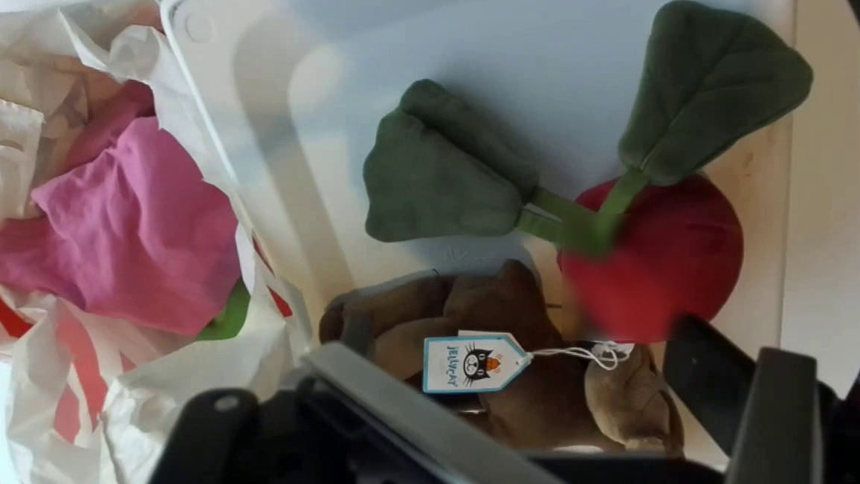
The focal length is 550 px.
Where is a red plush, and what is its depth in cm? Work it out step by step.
Pixel: (666, 274)
Endpoints: (592, 319), (734, 210)
Size in the image = √((734 − 592)² + (319 − 210)²) = 179 px
True size ≈ 7.4 cm
Distance = focal length × true size ÷ size in the image = 550 × 7.4 ÷ 179 = 22.7 cm
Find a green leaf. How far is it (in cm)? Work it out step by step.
Pixel: (725, 77)
Endpoints: (700, 168), (743, 15)
Size in the image = √((743 − 700)² + (168 − 15)²) = 159 px
True size ≈ 6.3 cm
Distance = focal length × true size ÷ size in the image = 550 × 6.3 ÷ 159 = 21.8 cm
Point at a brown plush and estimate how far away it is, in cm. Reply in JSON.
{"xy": [537, 415], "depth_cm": 28.2}
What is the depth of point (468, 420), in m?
0.293
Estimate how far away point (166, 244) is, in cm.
36.8
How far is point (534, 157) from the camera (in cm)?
27.2
